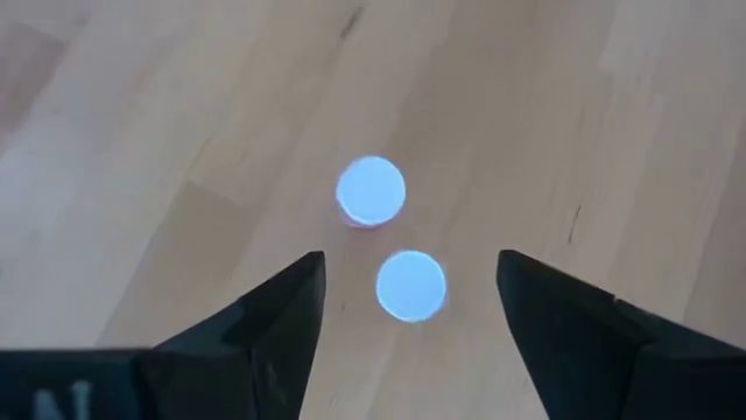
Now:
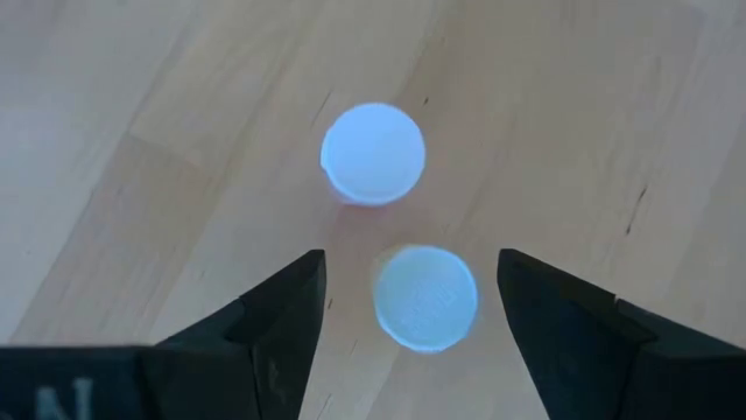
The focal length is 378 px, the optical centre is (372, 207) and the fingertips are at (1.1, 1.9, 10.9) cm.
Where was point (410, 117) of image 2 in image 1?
[394, 165]
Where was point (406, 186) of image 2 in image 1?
[393, 211]
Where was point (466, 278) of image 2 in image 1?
[439, 274]
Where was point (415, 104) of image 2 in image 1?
[398, 154]
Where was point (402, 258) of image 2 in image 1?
[393, 262]
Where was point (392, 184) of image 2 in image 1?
[385, 210]
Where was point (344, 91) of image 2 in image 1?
[345, 147]
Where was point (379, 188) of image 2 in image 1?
[377, 213]
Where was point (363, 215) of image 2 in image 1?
[366, 234]
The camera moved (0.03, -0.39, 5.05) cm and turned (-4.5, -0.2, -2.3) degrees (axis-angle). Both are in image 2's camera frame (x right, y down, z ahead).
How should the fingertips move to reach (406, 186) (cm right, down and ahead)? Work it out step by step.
Same point in image 1: (393, 211)
Lens distortion: small
Without the rotation = (393, 211) rotated by (4.5, 0.2, 2.3) degrees = (395, 182)
Parallax in x = 395 - 406 = -11 px
Pixels from centre = 395 - 372 = 23 px
Depth = (focal length × move right - pixels from centre × move ahead) / parallax = (378 × 0.03 - 23 × 5.05) / (-11) = (11.34 - 116.15) / (-11) = -104.81 / (-11) = 9.5 cm
Right of the camera = (x - centre x) × depth / focal length = (406 - 372) × 9.5 / 378 = 0.9 cm
Down from the camera = (y - centre y) × depth / focal length = (186 - 207) × 9.5 / 378 = -0.5 cm
Offset = (right, down, depth) - fingertips = (0.9, -0.5, 9.5) - (1.1, 1.9, 10.9) = (-0.2, -2.4, -1.4) cm
If I closed now, would that point be between the fingertips? no
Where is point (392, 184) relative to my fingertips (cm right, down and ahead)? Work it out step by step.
Same point in image 1: (385, 210)
Lens distortion: small
Without the rotation = (385, 210) rotated by (4.5, 0.2, 2.3) degrees = (387, 181)
Parallax in x = 387 - 392 = -5 px, too small to triangulate
Depth by eye ≈ 9.4 cm
Right of the camera = (x - centre x) × depth / focal length = (392 - 372) × 9.4 / 378 = 0.5 cm
Down from the camera = (y - centre y) × depth / focal length = (184 - 207) × 9.4 / 378 = -0.6 cm
Offset = (right, down, depth) - fingertips = (0.5, -0.6, 9.4) - (1.1, 1.9, 10.9) = (-0.6, -2.5, -1.5) cm
If I closed now, would that point be between the fingertips? no
